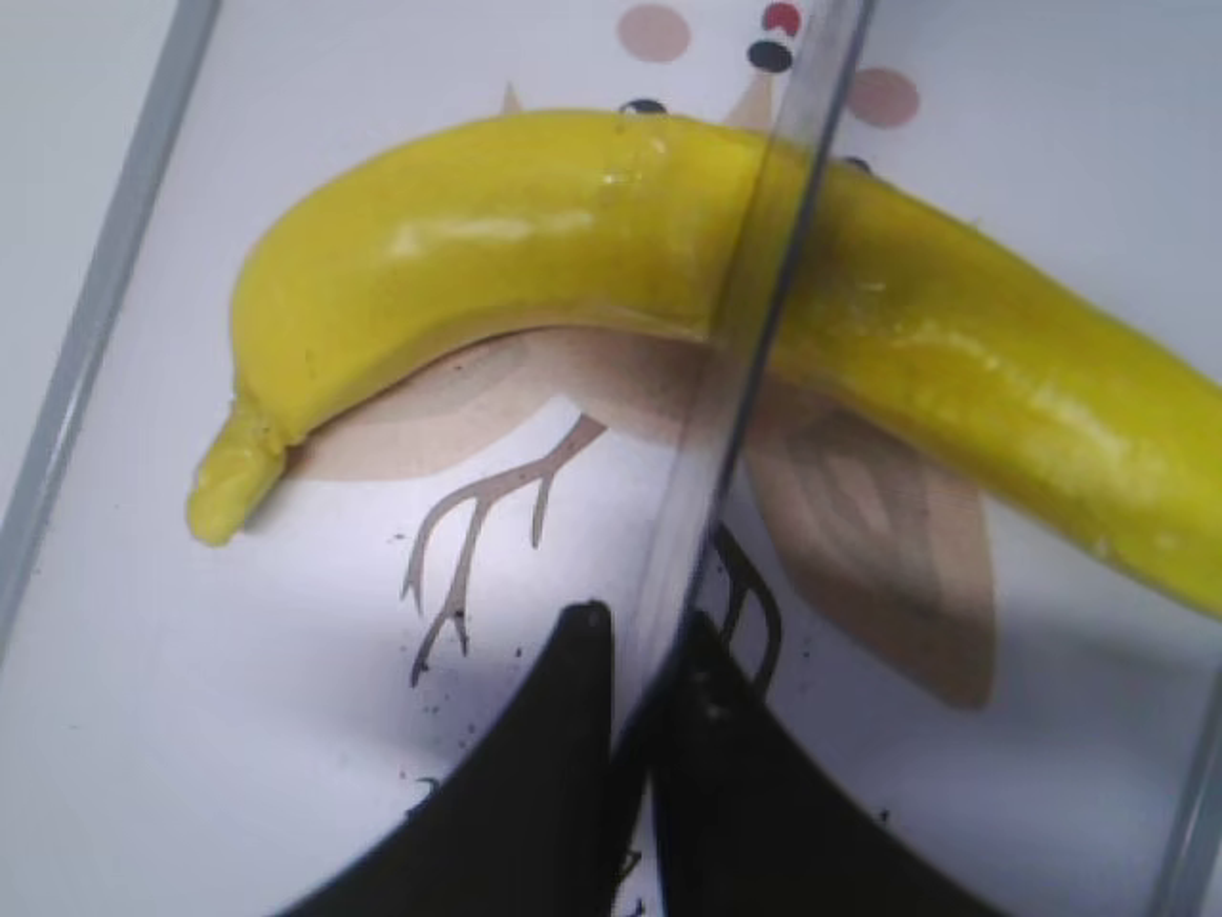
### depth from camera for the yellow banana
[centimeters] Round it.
12

